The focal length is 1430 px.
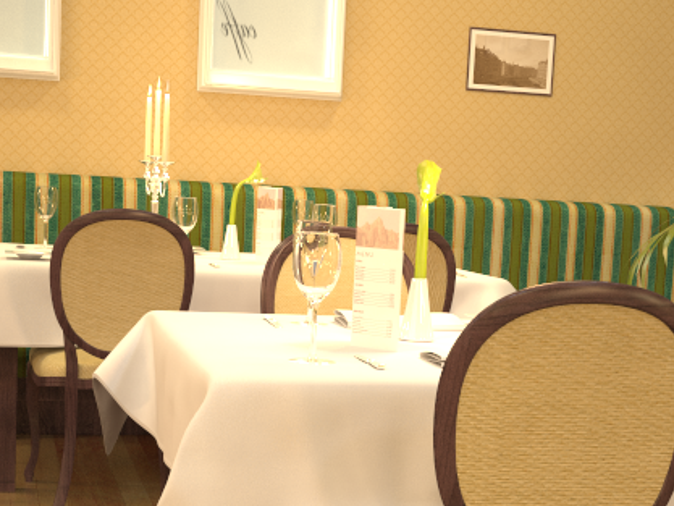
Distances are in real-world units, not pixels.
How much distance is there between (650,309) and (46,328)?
285 centimetres

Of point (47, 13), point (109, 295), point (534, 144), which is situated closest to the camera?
point (109, 295)

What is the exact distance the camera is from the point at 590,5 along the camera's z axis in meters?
7.00

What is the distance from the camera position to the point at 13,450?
15.4 ft

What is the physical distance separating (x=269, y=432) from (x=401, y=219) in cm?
59

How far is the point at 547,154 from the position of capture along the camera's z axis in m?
7.00

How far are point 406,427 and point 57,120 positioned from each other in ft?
14.3

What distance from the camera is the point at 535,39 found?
6.95 metres

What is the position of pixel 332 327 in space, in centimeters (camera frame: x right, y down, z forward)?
(-1, 16, 315)

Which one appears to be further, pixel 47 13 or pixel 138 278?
pixel 47 13

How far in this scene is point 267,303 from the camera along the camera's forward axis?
12.3 ft

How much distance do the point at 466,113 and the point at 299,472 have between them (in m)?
4.71

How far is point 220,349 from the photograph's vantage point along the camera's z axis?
2.66 m

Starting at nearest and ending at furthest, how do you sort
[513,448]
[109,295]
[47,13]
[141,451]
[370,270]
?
[513,448], [370,270], [109,295], [141,451], [47,13]

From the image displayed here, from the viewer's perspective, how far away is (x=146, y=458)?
5.35 m

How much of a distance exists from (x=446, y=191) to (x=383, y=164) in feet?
1.11

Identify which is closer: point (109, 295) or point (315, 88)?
point (109, 295)

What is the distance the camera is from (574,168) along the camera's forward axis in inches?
277

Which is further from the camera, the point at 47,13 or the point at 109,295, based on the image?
the point at 47,13

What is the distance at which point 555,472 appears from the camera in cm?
220

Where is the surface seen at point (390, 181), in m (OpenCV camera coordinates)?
(0.25, -0.33, 6.83)

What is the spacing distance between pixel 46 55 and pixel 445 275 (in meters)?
2.59

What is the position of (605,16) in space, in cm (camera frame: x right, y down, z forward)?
(130, -114, 702)
